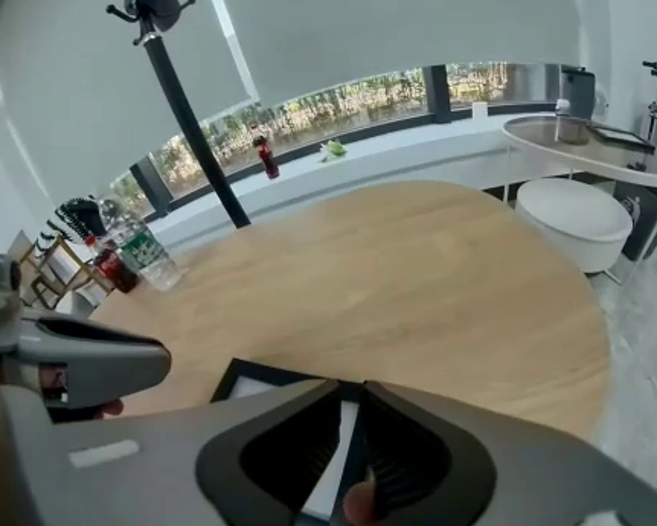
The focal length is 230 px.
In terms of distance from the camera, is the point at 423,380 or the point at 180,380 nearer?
the point at 423,380

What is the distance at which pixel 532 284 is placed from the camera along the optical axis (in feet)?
0.57

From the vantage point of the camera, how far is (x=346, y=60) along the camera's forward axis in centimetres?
77.6

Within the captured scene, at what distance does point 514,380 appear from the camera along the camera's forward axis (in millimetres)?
127

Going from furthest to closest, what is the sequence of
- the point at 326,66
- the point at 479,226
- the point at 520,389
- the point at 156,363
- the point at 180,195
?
the point at 180,195 → the point at 326,66 → the point at 479,226 → the point at 156,363 → the point at 520,389

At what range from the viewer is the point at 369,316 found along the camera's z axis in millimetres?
219

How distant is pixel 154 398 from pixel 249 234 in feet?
1.06

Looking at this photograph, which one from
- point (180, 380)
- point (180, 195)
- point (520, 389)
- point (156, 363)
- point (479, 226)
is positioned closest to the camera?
point (520, 389)

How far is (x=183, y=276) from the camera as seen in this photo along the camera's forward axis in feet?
1.36

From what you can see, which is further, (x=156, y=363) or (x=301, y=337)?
(x=301, y=337)

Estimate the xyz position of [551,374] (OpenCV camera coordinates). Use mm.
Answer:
(166, 84, 116)

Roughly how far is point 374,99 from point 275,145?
56.2 centimetres

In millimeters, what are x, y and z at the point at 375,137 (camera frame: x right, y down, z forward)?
(217, -607, 1018)

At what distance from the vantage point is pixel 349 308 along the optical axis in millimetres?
234

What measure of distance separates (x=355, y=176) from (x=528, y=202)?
666 mm

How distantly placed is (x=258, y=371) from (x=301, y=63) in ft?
3.62

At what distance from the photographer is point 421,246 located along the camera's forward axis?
267 millimetres

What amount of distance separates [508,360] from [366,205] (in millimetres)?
313

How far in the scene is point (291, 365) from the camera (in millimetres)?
207

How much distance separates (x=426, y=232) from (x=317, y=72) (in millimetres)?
944

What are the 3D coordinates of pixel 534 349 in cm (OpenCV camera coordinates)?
(16.4, 7.0, 13.5)

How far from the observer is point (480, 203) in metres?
0.29

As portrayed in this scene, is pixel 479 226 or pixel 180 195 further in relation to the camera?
pixel 180 195
